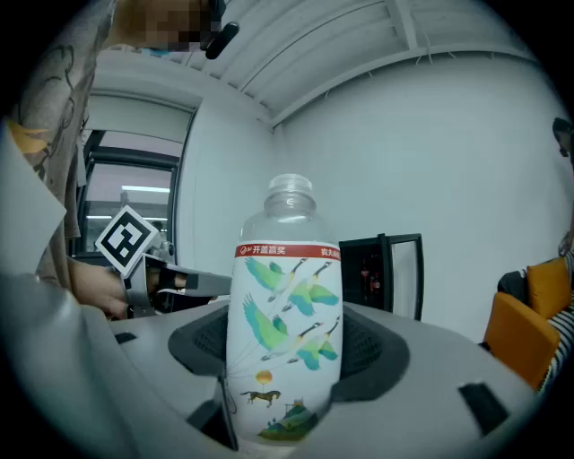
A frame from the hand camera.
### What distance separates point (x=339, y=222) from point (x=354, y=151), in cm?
66.9 centimetres

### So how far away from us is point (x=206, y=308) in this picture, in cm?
7.3 centimetres

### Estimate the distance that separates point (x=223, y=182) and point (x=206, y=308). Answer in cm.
115.8 centimetres

